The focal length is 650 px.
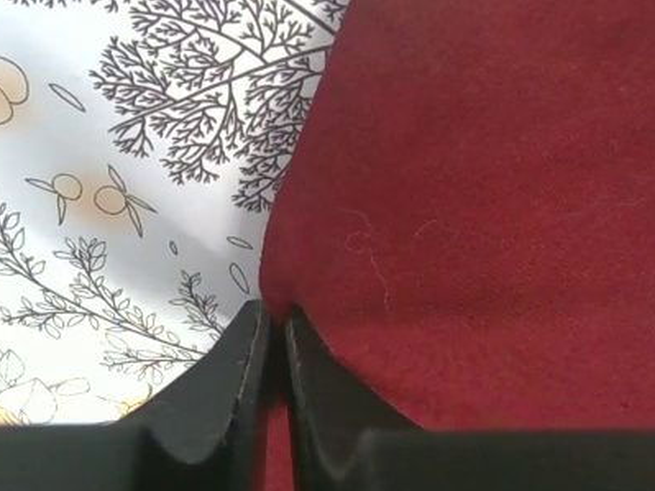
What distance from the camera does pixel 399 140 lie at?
0.125 meters

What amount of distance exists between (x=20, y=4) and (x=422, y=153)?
0.257 feet

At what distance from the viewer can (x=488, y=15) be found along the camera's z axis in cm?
11.3

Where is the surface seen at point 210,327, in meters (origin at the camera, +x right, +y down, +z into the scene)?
(-0.028, 0.019, 0.152)

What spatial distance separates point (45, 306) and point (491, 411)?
11.4 cm

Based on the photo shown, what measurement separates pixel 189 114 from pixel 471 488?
0.334 ft

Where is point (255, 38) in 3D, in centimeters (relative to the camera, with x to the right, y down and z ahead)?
(-1.3, -3.7, 11.4)

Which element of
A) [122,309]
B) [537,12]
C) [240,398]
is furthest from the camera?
[122,309]

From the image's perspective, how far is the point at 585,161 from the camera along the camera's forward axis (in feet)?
0.429

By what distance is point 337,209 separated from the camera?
0.134 m

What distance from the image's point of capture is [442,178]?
130mm

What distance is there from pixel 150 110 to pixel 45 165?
0.083ft

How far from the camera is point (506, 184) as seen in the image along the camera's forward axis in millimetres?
132

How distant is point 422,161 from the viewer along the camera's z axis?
128 mm

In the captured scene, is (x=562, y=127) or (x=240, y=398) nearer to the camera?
(x=240, y=398)

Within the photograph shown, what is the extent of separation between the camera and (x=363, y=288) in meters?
0.145

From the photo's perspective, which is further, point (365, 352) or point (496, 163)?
point (365, 352)

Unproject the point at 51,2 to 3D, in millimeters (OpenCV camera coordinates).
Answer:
(-48, -42, 108)

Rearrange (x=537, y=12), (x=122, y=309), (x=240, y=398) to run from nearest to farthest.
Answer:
(x=240, y=398) → (x=537, y=12) → (x=122, y=309)

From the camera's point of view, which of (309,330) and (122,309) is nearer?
(309,330)

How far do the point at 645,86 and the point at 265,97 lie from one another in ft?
0.231

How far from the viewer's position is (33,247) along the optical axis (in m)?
0.136

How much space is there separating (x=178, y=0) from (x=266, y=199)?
42 millimetres
